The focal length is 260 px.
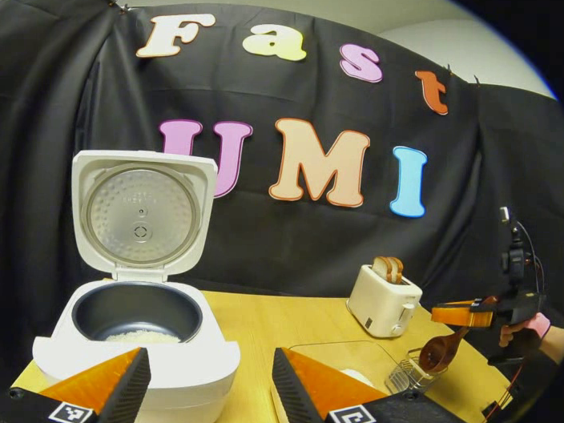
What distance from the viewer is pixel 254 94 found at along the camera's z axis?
2.416 ft

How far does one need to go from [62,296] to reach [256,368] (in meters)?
0.691

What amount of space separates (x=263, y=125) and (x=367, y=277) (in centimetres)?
57.5

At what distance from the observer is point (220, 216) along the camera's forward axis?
0.771 m

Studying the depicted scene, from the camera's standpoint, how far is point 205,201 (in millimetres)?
384

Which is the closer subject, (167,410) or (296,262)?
(167,410)

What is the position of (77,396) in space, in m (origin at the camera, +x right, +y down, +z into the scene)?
(-0.075, 0.082, 0.049)

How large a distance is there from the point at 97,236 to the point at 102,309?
137mm

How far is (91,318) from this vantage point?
27.3 centimetres

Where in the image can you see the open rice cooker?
(137,342)

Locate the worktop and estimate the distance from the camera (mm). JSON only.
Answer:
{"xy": [256, 326], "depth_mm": 541}

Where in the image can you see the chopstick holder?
(407, 374)

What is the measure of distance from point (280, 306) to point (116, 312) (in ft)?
1.482

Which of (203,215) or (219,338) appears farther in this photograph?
(203,215)

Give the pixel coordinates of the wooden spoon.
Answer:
(439, 350)

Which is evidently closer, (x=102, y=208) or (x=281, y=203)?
(x=102, y=208)

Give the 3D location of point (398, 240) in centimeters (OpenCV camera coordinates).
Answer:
(41.7, 10.0, 83.7)

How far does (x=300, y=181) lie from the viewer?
31.10 inches

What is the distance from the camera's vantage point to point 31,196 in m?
0.455

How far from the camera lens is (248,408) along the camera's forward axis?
0.886 feet

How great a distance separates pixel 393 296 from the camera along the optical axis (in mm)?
519
